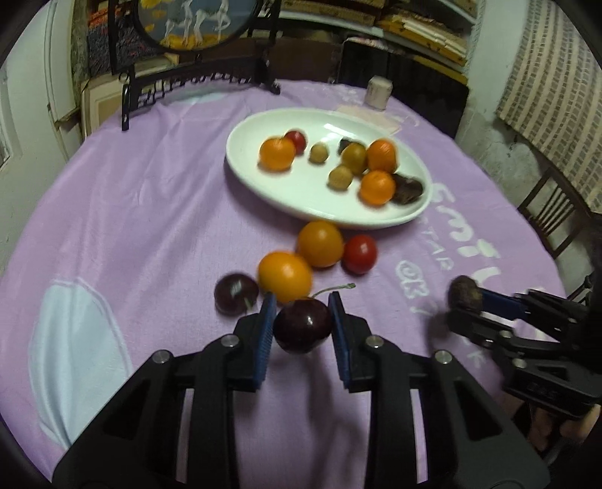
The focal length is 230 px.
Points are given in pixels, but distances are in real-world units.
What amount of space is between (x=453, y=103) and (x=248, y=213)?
5.434ft

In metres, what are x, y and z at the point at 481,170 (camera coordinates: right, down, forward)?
(0.411, -0.155, 0.389)

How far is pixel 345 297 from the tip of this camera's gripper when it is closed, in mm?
58

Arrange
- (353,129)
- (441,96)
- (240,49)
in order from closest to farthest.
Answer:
1. (353,129)
2. (240,49)
3. (441,96)

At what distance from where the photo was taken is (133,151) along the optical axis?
27.0cm

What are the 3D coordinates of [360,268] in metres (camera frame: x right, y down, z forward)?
(0.047, 0.023, 0.179)

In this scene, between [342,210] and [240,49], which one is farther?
[240,49]

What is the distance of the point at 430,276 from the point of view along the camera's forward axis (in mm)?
199

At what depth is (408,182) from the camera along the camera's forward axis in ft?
0.750

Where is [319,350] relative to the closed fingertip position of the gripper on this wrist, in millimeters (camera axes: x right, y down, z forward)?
(13, 41, 14)

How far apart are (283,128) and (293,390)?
325 millimetres

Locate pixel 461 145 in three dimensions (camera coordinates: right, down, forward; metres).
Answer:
(1.203, -0.702, 1.316)

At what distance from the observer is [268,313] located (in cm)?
10.0

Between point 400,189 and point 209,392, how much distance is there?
24.7cm

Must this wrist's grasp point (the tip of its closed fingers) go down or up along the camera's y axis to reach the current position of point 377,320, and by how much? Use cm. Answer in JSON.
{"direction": "down", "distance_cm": 2.9}

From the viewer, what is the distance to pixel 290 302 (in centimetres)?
11.0

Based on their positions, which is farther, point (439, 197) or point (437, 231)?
point (439, 197)

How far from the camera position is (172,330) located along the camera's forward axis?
13.3cm

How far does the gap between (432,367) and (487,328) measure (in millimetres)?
90

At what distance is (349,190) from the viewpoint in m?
0.255

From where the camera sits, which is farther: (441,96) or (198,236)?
(441,96)

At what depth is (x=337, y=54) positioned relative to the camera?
3.102 feet

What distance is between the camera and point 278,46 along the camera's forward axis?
2.853 ft

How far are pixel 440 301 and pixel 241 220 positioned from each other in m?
0.202

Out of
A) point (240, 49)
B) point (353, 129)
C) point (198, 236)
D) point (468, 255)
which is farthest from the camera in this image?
point (240, 49)

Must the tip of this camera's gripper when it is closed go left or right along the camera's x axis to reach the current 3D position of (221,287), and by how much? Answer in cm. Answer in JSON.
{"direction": "left", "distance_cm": 5.1}

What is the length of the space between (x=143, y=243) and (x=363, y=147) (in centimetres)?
26.2
